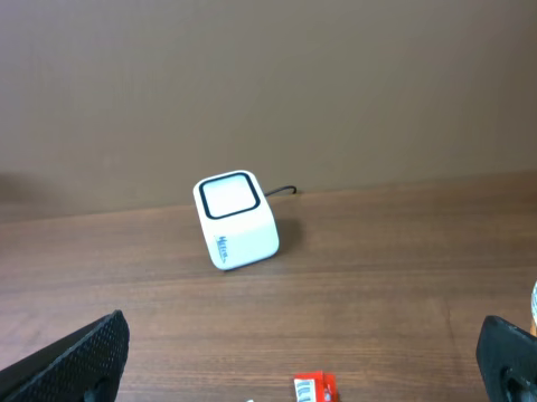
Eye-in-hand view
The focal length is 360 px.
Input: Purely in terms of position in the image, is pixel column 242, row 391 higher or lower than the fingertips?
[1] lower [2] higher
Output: 1
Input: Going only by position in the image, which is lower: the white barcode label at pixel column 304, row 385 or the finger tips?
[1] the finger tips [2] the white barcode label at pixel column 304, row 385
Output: 2
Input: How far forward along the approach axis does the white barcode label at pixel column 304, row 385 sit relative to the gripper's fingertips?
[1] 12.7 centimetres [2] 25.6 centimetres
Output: 1
